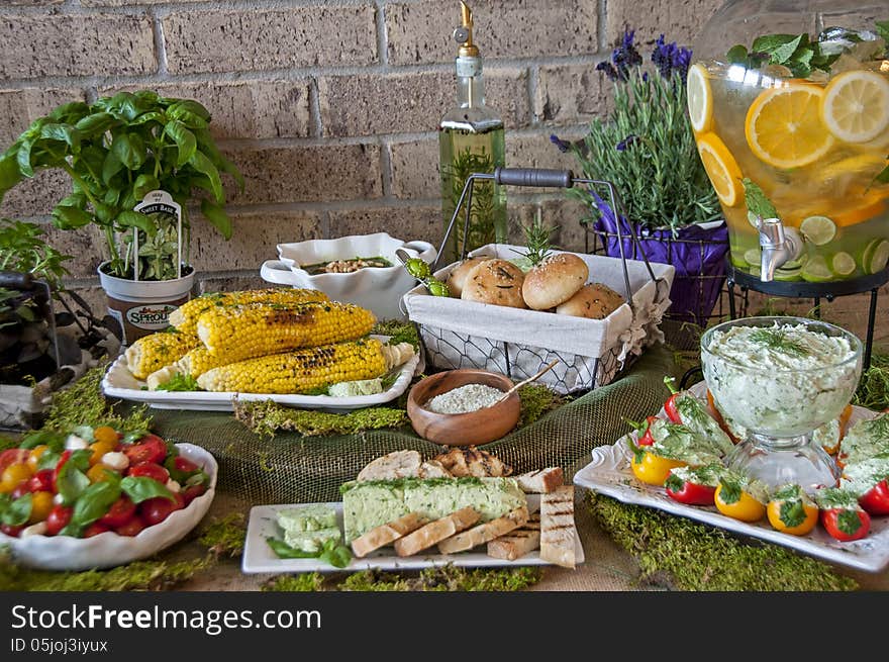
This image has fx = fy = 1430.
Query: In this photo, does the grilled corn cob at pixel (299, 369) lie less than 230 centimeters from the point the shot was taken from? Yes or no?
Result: Yes.
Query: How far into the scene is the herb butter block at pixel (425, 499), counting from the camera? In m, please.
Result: About 1.371 meters.
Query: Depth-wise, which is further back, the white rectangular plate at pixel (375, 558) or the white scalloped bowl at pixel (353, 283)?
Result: The white scalloped bowl.
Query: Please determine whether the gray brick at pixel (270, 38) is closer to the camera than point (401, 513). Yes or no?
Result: No.
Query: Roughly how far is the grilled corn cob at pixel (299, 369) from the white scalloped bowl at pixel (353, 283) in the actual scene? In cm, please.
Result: About 22.7 centimeters.
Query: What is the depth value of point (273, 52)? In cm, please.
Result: About 193.0 centimeters.
